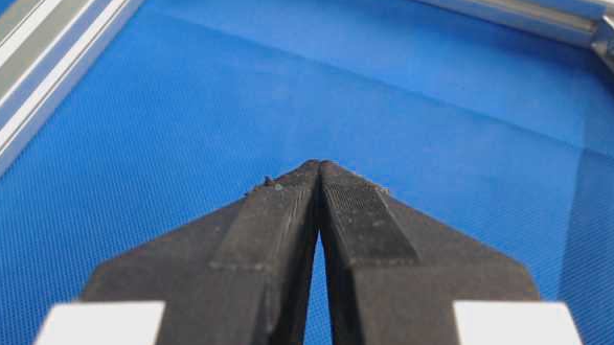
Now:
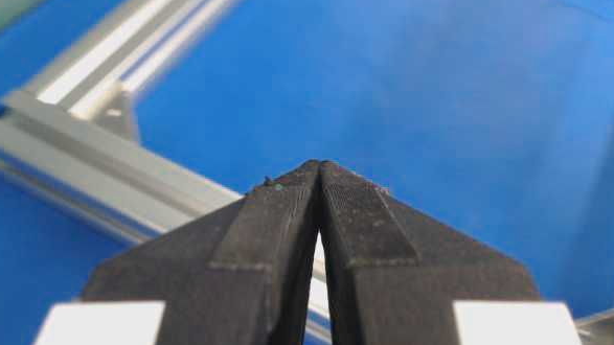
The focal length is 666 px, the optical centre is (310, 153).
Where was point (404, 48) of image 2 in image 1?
hidden
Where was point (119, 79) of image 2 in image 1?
out of view
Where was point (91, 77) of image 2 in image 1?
out of view
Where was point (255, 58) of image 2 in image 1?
[19, 278]
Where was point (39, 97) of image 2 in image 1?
out of view
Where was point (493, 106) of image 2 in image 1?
hidden
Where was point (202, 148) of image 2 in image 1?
out of view
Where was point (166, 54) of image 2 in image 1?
out of view
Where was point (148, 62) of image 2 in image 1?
out of view
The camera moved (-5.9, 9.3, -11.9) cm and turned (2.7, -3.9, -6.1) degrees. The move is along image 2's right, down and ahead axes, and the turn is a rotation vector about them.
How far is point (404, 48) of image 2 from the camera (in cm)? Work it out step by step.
Same point in image 1: hidden, so can't triangulate
Depth by eye ≈ 36.2 cm
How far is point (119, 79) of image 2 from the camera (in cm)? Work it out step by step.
Same point in image 1: out of view, so can't triangulate
Depth by eye ≈ 32.6 cm
